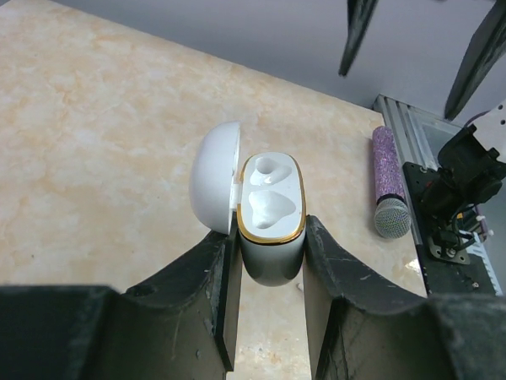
<question>side-to-side offset of the purple glitter microphone near column 392, row 217 from fingertips</question>
<answer>Right: 6.6 inches.</answer>
<question>Would a 20 inches advance of the TCP along its approach vector fall short of the purple glitter microphone near column 392, row 217? (yes/no)</question>
<answer>No.</answer>
<question>How big is the gap between the gripper tips and the glossy white charging case near column 261, row 192?</question>
<answer>~1.3 inches.</answer>
